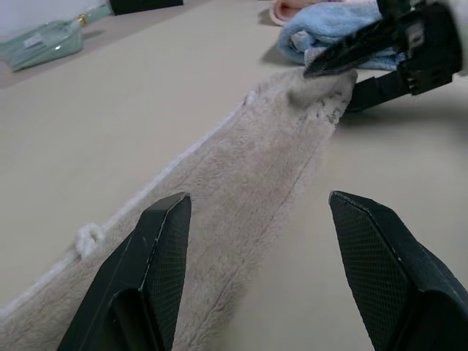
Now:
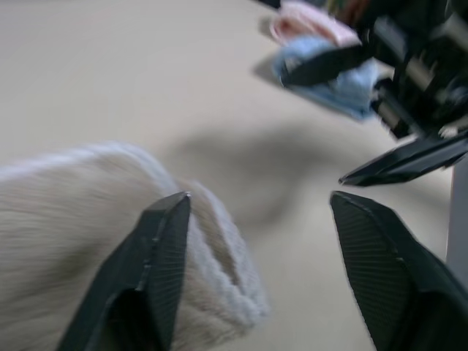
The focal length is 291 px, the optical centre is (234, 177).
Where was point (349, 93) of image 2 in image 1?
hidden
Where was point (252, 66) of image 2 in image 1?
[260, 56]
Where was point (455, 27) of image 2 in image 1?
out of view
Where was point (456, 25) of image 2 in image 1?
out of view
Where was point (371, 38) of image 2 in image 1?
moved
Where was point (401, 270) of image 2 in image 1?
on the gripper
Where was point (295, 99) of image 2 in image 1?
hidden
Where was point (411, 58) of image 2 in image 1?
moved
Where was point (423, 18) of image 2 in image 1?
out of view
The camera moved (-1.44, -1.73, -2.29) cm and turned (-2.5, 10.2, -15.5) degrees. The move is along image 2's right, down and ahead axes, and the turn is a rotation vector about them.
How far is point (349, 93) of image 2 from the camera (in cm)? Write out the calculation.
Match in image 1: hidden, so can't triangulate
Estimated depth ≈ 36.4 cm
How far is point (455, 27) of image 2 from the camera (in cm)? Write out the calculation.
Match in image 1: out of view, so can't triangulate
Estimated depth ≈ 14.0 cm
